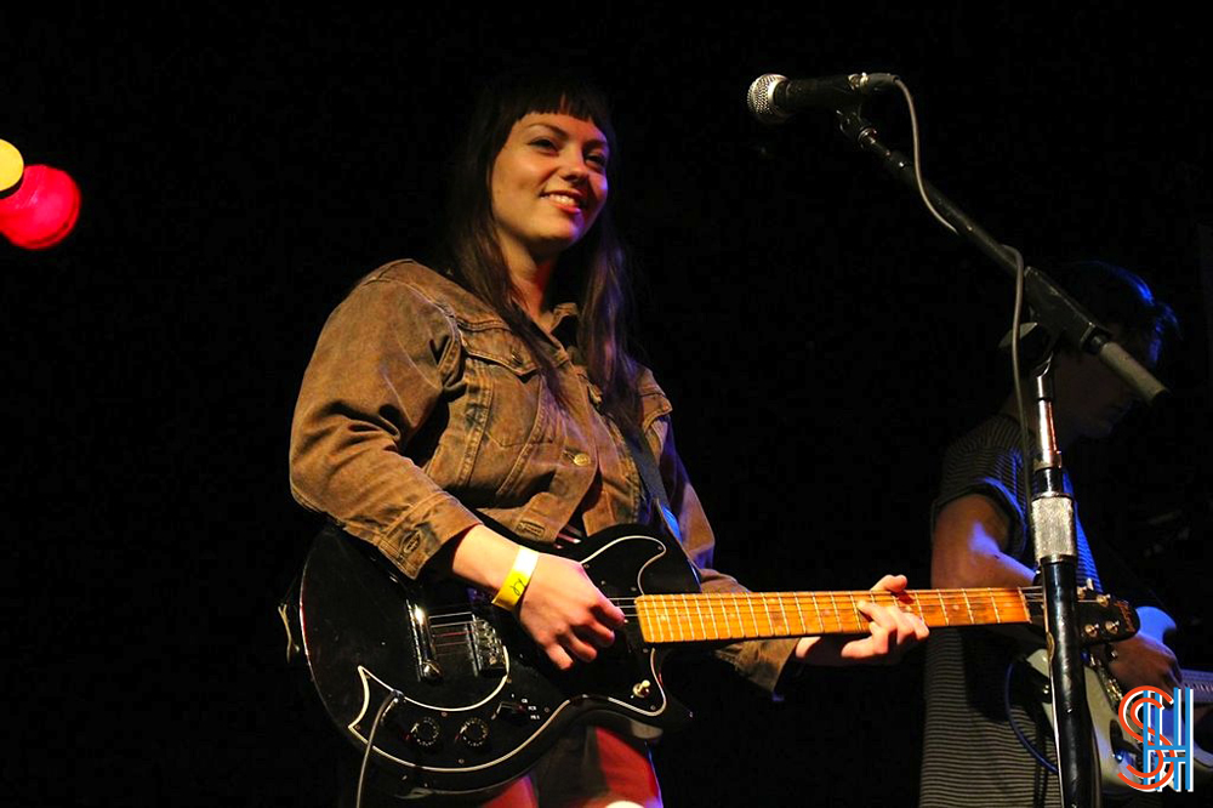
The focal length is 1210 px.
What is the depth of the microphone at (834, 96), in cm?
224.2
